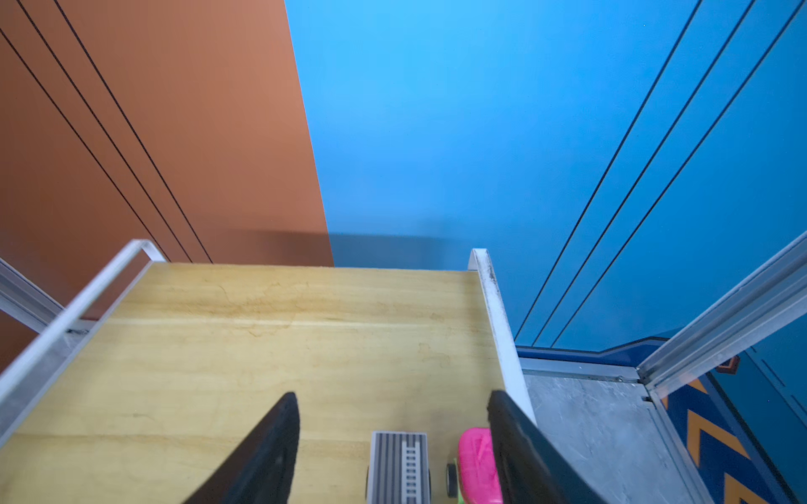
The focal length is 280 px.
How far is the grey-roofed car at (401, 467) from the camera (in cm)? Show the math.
True size: about 2.5 cm
Edges: (369, 467), (428, 467)
Size in the image = 428 - 369 = 59 px
Depth = focal length * true size / size in the image = 280 * 2.5 / 59 = 11.9 cm
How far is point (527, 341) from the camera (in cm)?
53.7
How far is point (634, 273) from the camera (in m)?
0.40
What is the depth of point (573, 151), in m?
0.29
